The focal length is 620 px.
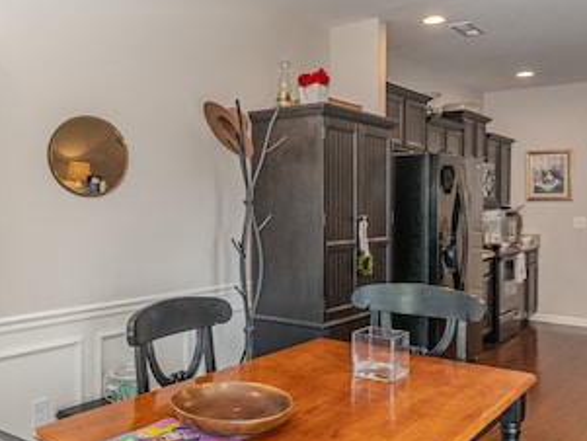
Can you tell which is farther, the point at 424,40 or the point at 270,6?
the point at 424,40

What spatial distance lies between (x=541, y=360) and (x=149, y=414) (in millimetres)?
4680

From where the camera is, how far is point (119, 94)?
3.00 metres

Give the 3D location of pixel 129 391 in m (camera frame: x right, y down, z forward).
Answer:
(-0.77, 0.79, 2.81)

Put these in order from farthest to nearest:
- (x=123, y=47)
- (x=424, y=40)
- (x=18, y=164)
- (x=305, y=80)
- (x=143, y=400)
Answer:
(x=424, y=40), (x=305, y=80), (x=123, y=47), (x=18, y=164), (x=143, y=400)

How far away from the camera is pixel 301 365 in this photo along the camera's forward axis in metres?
2.24

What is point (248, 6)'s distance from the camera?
3841 millimetres

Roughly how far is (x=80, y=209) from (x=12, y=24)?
34.3 inches

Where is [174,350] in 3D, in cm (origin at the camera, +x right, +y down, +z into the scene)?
(-66, 71, 334)

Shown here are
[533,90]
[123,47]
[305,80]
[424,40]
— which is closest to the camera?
[123,47]

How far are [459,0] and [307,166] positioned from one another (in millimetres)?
1516

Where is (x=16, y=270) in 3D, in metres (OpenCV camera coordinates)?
(-1.19, 0.21, 2.53)

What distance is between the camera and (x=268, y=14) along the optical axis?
400 cm

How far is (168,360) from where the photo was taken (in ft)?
10.8

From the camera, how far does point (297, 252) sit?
3.65 m

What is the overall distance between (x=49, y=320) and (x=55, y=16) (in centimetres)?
137

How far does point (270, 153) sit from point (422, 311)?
1521 mm

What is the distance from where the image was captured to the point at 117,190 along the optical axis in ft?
9.88

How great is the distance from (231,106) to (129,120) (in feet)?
2.73

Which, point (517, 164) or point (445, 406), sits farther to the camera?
point (517, 164)

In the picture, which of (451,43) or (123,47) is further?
(451,43)

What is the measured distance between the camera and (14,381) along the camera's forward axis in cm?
255

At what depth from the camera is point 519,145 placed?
743cm
